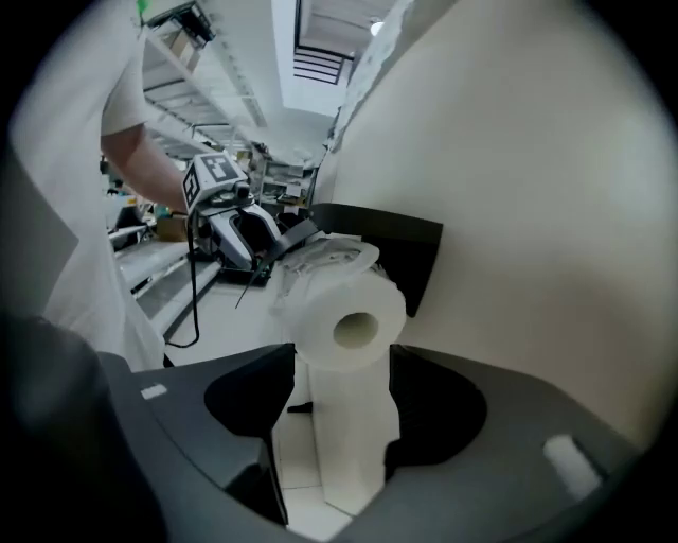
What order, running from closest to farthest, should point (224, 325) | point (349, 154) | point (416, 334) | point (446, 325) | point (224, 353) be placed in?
1. point (446, 325)
2. point (416, 334)
3. point (349, 154)
4. point (224, 353)
5. point (224, 325)

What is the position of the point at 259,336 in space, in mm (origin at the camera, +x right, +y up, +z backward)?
(-620, -552, -1126)

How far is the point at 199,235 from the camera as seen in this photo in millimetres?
207

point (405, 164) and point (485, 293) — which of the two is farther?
point (405, 164)

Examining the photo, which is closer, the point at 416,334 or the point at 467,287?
the point at 467,287

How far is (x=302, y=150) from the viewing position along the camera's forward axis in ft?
9.464

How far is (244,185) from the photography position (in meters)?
0.222

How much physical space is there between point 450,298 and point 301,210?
12.160 ft

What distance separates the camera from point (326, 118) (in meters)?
2.075

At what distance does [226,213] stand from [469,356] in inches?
12.80

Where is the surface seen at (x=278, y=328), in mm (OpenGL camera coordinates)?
(-506, -523, -1262)

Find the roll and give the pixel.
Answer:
(345, 325)

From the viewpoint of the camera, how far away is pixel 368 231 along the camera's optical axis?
106 mm

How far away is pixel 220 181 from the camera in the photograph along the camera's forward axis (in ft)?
0.617

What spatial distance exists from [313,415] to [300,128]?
156.35 inches

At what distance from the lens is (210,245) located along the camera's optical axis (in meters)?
0.218

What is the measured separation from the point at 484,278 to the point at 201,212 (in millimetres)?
320

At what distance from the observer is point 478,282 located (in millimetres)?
97
